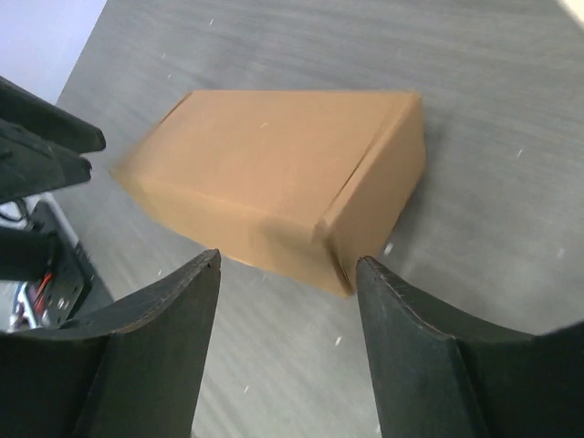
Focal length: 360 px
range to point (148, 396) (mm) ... 80
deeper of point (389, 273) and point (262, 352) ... point (262, 352)
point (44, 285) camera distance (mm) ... 416
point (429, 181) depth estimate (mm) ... 206
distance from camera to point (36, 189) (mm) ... 185
